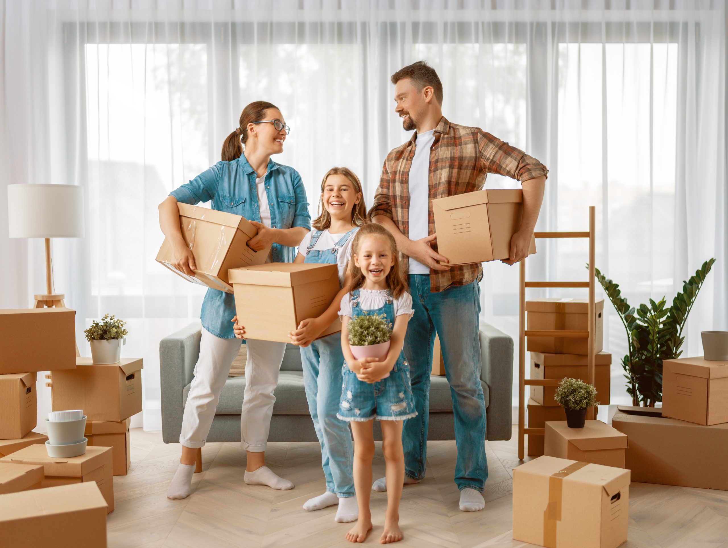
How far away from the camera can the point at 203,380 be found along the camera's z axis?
2.32 m

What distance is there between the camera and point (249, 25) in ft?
11.5

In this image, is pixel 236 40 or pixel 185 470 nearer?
pixel 185 470

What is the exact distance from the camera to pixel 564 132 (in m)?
3.54

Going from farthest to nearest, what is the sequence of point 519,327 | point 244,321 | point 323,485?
point 519,327 > point 323,485 > point 244,321

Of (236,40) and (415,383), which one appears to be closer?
(415,383)

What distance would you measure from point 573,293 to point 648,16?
5.59 ft

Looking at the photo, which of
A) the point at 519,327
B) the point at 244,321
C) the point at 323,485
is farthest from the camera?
the point at 519,327

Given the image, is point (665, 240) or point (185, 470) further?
point (665, 240)

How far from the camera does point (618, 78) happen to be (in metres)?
3.53

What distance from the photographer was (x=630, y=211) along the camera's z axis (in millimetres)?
3557

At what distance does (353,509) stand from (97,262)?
229cm

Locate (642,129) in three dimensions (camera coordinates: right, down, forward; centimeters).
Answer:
(167, -87, 354)

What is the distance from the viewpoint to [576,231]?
3473 millimetres

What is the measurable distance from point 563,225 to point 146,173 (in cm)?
251

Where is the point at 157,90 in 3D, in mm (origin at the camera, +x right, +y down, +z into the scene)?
(-1227, -1086, 3490)

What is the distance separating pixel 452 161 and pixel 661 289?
208 cm

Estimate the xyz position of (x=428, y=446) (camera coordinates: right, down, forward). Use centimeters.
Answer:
(34, 90, 306)

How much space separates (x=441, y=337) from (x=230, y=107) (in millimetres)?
2085

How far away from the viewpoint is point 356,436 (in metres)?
1.97

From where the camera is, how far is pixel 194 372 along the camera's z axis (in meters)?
2.39

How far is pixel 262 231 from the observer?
6.89 ft

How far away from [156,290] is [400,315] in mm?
2068
